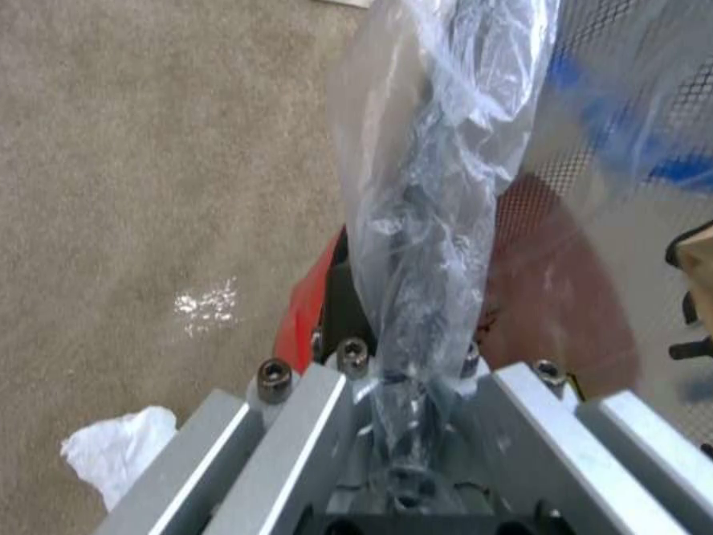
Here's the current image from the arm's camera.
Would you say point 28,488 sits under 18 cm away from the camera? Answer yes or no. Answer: no
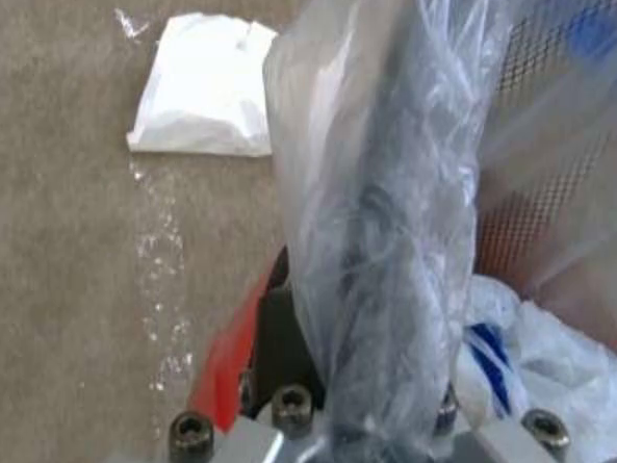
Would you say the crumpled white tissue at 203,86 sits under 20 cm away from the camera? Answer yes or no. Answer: no
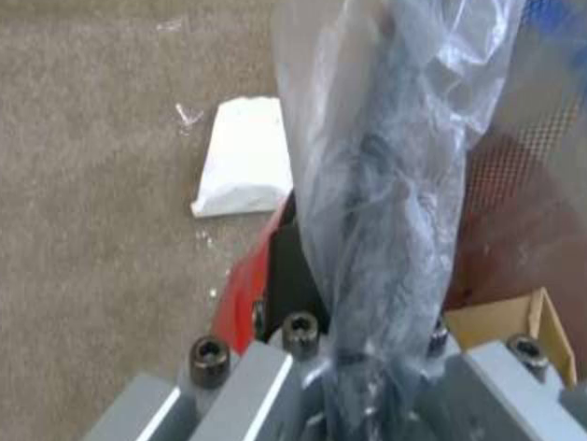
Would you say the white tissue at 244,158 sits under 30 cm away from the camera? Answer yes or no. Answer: no
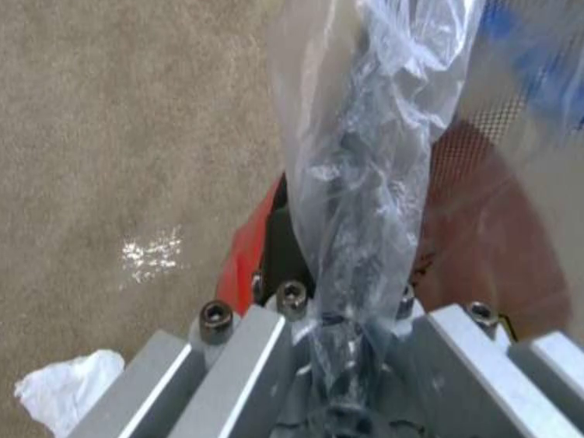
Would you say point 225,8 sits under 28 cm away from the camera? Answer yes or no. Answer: no
